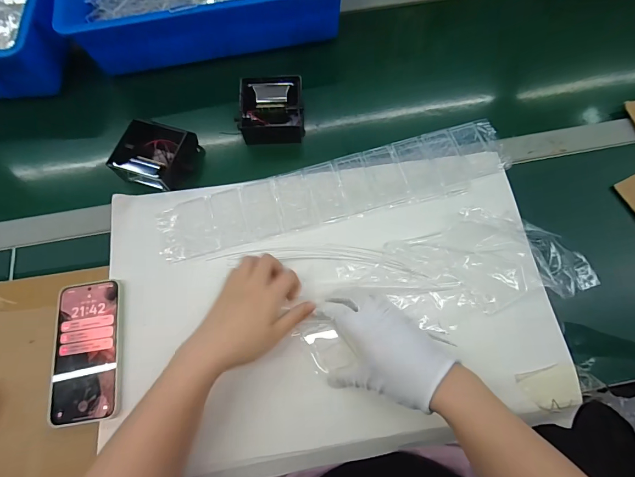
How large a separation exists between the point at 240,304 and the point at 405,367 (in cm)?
17.8

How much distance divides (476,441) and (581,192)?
0.374 m

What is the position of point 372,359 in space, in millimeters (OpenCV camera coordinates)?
(55, 121, 334)

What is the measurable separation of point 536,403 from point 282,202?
0.394m

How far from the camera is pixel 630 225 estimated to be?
17.45 inches

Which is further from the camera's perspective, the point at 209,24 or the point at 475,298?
the point at 209,24

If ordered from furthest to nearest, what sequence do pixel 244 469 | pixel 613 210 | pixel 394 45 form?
1. pixel 394 45
2. pixel 613 210
3. pixel 244 469

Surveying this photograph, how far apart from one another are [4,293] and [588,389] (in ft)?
2.375

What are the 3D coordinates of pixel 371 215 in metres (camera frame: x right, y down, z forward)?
(0.074, -0.031, 0.456)

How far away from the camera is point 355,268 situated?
42.9 centimetres

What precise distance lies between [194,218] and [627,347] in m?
0.566

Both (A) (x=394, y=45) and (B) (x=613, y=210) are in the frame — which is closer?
(B) (x=613, y=210)

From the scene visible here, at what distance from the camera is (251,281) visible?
37.7 centimetres

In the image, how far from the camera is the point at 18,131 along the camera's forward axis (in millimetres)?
868

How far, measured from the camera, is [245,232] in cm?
44.7

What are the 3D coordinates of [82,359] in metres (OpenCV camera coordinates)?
(-0.278, 0.143, 0.394)

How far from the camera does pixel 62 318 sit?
0.405 metres

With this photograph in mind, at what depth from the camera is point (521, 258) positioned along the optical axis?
1.378 feet

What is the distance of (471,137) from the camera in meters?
0.494

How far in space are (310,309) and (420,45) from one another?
0.659 metres

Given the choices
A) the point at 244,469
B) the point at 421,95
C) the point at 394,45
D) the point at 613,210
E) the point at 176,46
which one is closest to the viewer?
the point at 244,469

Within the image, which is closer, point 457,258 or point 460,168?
point 457,258

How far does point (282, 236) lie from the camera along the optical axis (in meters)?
0.444
